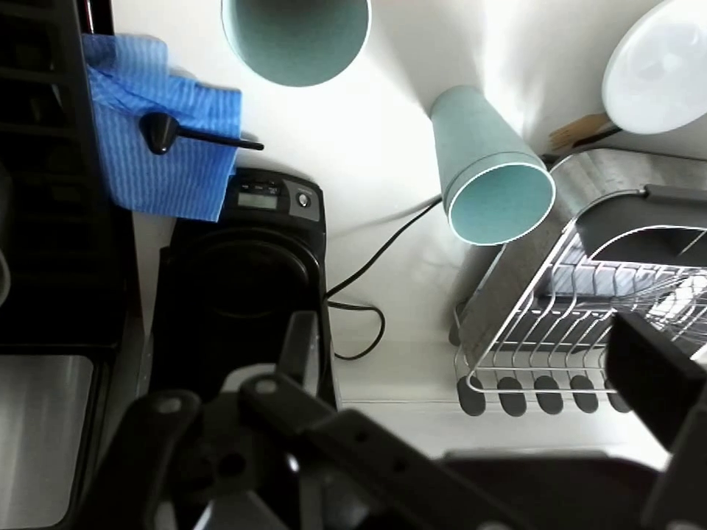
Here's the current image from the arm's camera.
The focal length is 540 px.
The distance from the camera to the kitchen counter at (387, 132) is 53.5 centimeters.
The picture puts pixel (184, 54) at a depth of 45.1 centimeters.
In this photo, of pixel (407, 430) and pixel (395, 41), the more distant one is pixel (407, 430).
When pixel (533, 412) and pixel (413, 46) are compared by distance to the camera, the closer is pixel (413, 46).
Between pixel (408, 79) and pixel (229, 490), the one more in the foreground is pixel (229, 490).
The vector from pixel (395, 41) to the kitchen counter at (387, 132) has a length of 9.1 centimeters.
